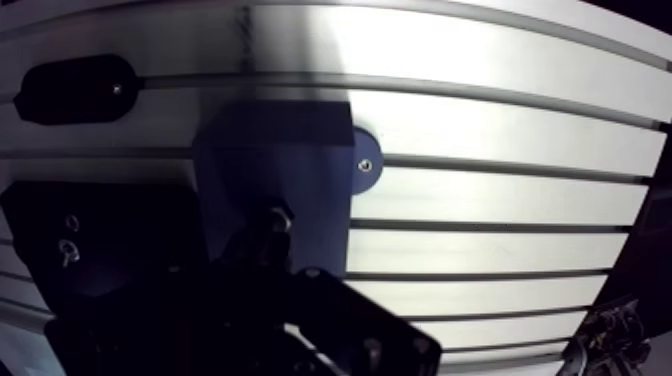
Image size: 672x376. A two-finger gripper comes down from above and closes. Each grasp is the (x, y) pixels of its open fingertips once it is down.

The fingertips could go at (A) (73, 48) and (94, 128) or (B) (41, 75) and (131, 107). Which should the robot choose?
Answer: A

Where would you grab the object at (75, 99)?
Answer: [[70, 44], [84, 134]]

